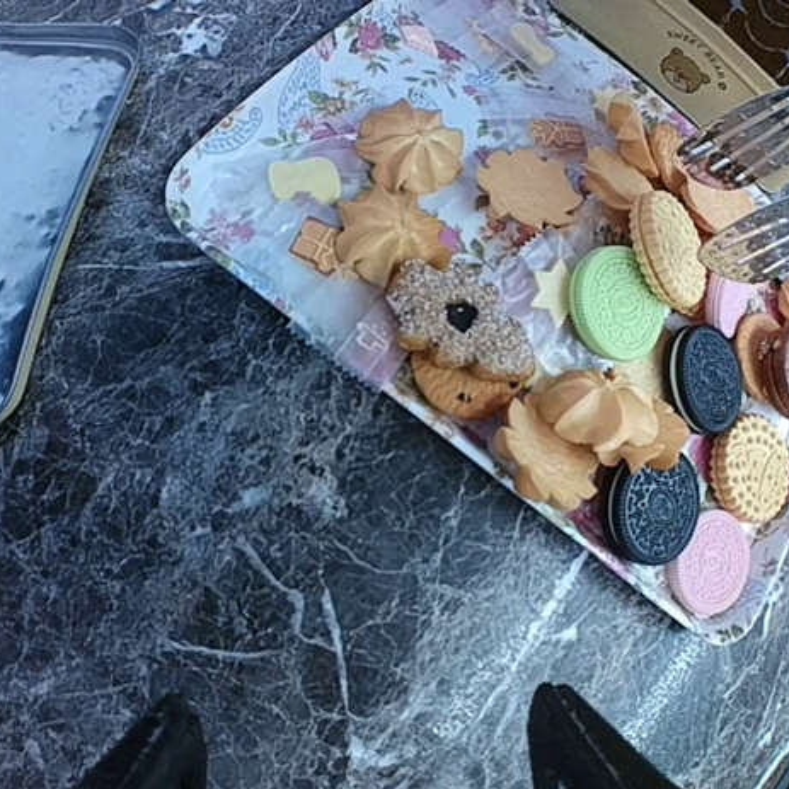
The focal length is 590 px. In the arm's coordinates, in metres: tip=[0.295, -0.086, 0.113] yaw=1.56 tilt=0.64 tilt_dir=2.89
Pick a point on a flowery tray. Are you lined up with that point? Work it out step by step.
Flowery tray: at (208, 179)
Going straight down, the gripper lands at: (317, 629)
Error right in the image ≈ -0.043 m
Error up in the image ≈ 0.163 m
Image right, in the arm's axes = (cos(yaw), sin(yaw)) = (cos(1.56), sin(1.56)) = (0.011, 1.000)
Image up, in the arm's axes = (-sin(yaw), cos(yaw)) = (-1.000, 0.011)
Move = error right * image right + error up * image up = -0.043 * (0.011, 1.000) + 0.163 * (-1.000, 0.011) = (-0.163, -0.041) m
New position = tip + move = (0.295, -0.086) + (-0.163, -0.041) = (0.132, -0.127) m
Distance to move = sqrt((-0.163)^2 + (-0.041)^2) = 0.168 m
Lined up (within 0.02 m)? 0.168 >= 0.02, so no
